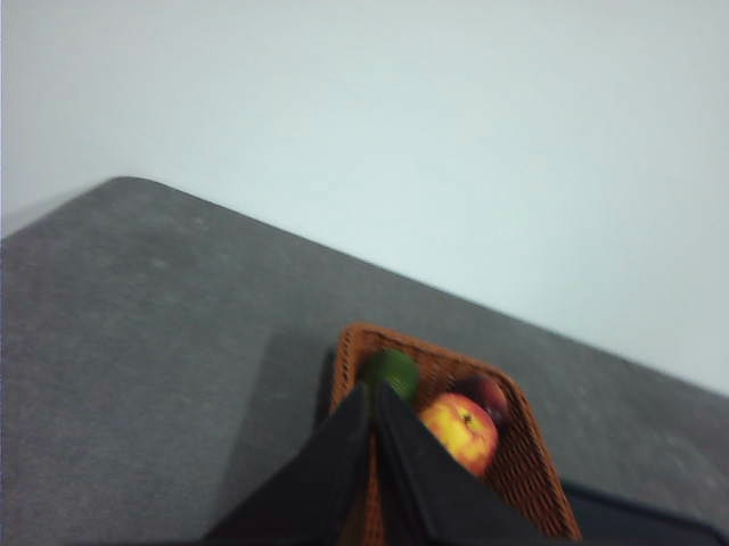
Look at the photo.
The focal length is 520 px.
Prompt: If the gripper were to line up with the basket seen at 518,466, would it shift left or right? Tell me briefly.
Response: right

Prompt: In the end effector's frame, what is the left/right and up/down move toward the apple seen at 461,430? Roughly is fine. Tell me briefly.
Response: Go 7cm to the right and 18cm down.

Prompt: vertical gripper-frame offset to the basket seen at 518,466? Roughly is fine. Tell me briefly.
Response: Jog 24cm down.

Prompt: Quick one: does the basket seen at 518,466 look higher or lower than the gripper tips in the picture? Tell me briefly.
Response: The basket seen at 518,466 is lower in the picture.

